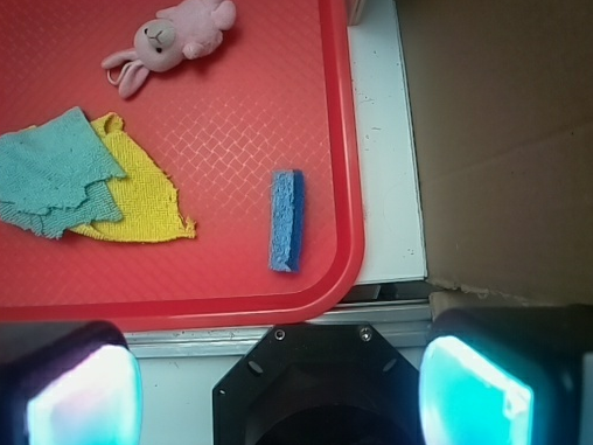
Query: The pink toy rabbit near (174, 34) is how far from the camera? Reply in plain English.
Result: 27 cm or so.
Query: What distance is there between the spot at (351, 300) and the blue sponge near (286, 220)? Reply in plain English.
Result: They're about 8 cm apart.
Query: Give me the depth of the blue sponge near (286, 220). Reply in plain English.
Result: The camera is 28 cm from the blue sponge near (286, 220).
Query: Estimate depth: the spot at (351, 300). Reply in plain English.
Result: 30 cm from the camera.
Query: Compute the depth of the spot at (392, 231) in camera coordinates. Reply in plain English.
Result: 30 cm or so.
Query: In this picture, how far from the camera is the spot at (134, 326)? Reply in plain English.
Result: About 27 cm.
